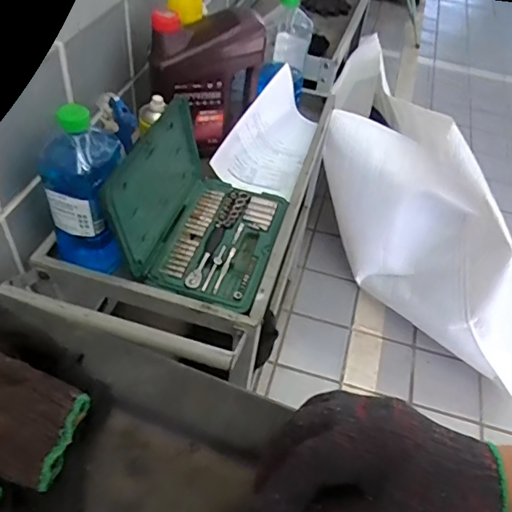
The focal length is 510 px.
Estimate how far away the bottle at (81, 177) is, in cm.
73.3
